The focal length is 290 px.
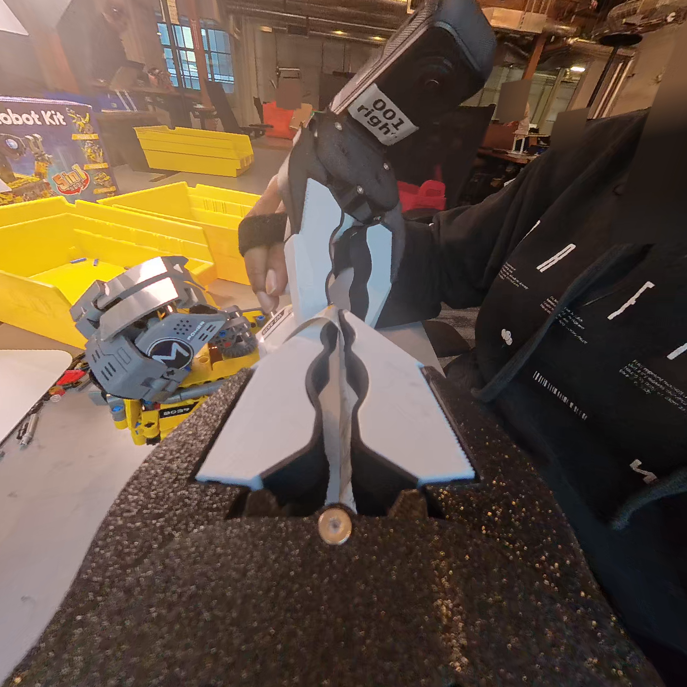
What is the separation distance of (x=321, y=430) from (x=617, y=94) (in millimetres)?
7493

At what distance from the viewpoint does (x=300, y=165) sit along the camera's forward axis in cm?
16.4

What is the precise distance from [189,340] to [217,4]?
6.503 meters

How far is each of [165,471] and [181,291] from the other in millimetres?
117

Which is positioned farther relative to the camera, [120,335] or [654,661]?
[654,661]

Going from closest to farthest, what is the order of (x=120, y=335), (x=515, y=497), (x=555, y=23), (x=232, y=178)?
1. (x=515, y=497)
2. (x=120, y=335)
3. (x=232, y=178)
4. (x=555, y=23)

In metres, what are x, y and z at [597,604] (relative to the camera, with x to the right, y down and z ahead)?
(0.041, 0.042, 0.046)

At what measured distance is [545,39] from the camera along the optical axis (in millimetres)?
4650

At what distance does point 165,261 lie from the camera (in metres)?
0.182

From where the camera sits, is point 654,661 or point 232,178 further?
point 232,178

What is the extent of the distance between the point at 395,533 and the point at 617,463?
0.790ft

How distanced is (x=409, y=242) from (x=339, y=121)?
24.3 cm

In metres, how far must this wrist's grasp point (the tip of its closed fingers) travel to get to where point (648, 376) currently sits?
0.213

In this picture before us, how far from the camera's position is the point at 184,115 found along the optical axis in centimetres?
324.5

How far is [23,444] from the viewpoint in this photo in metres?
0.255

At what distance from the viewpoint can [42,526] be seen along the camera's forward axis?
21.1 centimetres

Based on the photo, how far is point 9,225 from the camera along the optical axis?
1.412 ft

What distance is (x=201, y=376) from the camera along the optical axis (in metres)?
0.188

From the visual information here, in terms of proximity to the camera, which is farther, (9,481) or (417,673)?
(9,481)

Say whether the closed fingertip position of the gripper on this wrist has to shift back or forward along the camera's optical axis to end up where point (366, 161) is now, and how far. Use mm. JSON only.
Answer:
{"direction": "forward", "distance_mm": 42}

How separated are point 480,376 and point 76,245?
0.688m

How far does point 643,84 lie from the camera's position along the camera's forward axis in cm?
428.8

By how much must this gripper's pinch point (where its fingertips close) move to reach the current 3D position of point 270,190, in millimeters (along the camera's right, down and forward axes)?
(-51, -93, 51)

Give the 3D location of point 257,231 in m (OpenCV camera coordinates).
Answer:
(-0.058, -0.076, 0.196)

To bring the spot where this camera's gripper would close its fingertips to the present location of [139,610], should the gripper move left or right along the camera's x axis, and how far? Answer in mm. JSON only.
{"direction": "left", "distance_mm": 30}

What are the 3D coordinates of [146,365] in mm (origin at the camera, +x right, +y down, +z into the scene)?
(-99, 11, 145)

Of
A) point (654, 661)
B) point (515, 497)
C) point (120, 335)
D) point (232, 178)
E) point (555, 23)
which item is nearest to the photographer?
point (515, 497)
